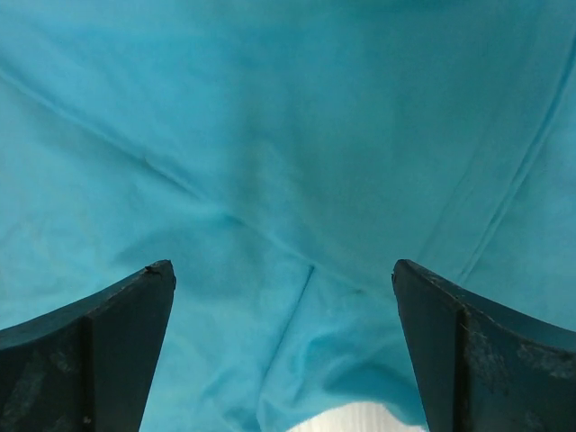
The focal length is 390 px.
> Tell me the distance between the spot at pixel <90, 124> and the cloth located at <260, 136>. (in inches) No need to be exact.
5
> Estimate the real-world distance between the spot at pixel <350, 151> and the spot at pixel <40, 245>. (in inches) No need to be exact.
9
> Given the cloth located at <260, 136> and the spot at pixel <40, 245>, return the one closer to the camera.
cloth located at <260, 136>
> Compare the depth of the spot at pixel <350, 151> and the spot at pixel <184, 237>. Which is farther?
spot at pixel <184, 237>
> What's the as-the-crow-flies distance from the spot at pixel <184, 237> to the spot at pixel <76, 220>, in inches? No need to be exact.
3
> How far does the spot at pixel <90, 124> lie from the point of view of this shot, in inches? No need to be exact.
10
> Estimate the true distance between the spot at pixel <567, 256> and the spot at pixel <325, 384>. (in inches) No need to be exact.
6
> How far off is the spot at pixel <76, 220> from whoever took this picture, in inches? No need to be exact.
10
